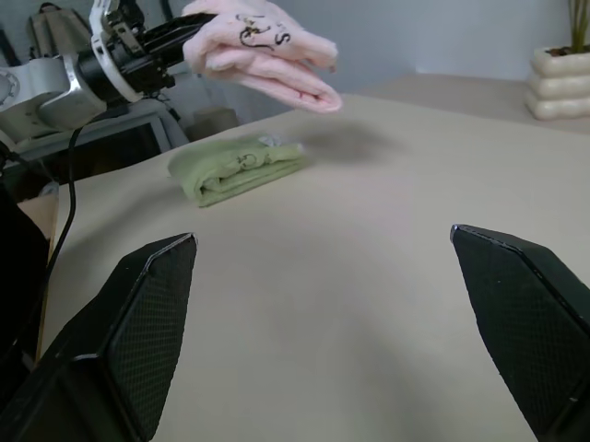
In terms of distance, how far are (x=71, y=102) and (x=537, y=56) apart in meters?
0.576

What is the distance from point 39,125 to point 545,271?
0.414m

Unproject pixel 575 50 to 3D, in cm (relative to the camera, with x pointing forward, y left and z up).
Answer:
(47.1, -37.3, 22.5)

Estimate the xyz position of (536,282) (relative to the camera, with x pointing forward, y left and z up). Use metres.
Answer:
(0.067, -0.045, -0.011)

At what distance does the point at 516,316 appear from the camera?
73mm

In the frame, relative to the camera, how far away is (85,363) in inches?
2.10

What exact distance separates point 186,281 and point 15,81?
346mm

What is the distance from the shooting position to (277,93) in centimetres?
34.3

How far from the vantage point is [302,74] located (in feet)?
1.087

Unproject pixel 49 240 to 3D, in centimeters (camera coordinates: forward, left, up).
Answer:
(44.9, 29.9, -2.4)

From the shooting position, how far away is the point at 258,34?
311 mm

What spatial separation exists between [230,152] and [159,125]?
0.939m

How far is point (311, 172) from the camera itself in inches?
18.58

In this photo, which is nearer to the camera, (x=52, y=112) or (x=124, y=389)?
(x=124, y=389)

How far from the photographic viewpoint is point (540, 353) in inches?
2.58

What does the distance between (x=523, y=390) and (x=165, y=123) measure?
135.8 cm

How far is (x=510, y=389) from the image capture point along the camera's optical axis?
75mm

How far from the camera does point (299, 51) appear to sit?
32.0 centimetres

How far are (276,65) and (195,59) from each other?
0.235ft

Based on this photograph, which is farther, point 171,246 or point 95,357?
point 171,246

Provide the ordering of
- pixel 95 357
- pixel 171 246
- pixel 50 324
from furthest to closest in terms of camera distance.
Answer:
pixel 50 324 → pixel 171 246 → pixel 95 357

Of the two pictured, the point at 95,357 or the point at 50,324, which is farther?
the point at 50,324

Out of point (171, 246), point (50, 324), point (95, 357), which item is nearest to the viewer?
point (95, 357)
